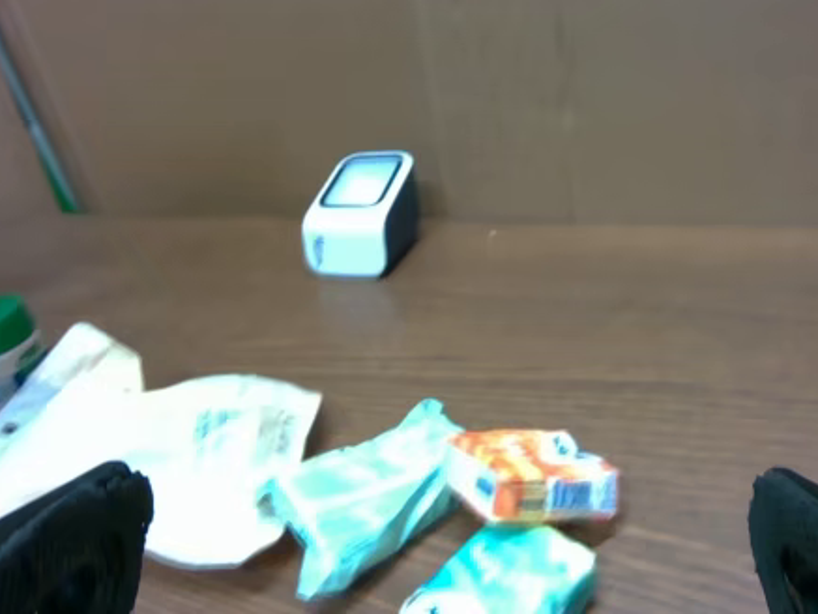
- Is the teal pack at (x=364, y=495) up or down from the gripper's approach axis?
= down
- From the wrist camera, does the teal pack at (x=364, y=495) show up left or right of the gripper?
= left
